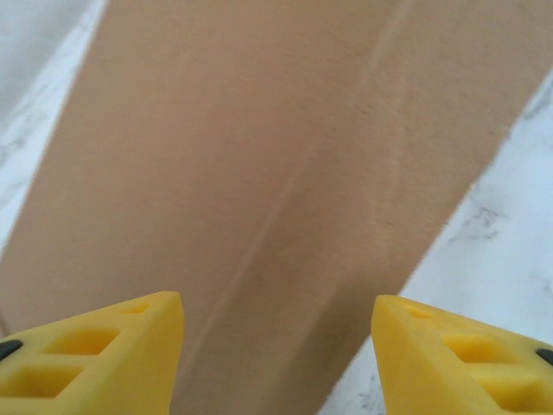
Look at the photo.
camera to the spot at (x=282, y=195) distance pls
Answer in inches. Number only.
5.1

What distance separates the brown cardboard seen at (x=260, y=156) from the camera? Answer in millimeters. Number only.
133

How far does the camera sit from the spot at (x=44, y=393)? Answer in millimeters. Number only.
61

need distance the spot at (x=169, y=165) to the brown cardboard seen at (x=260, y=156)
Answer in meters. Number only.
0.048

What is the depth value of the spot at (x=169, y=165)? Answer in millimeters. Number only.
155

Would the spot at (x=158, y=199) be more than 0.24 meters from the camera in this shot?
no

